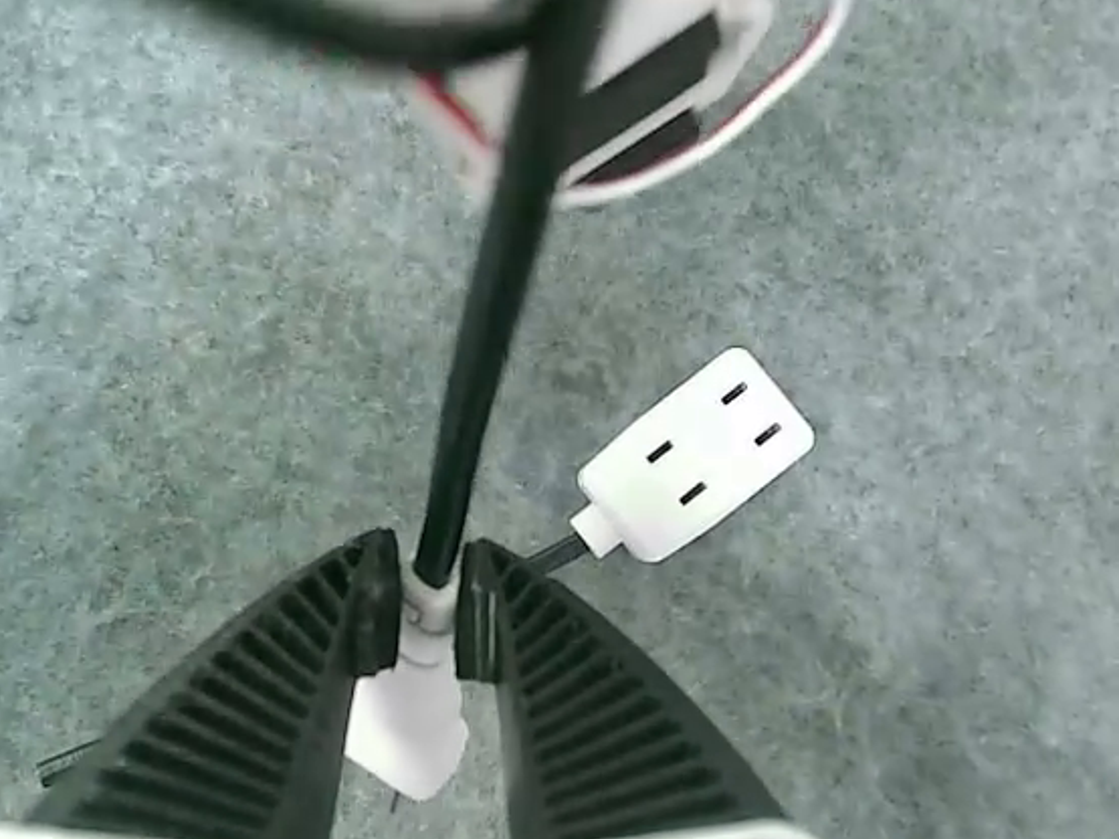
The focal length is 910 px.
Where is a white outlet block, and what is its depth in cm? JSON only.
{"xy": [695, 457], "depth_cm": 20.7}
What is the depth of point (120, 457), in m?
0.219
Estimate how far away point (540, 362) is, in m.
0.229
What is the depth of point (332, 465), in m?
0.222
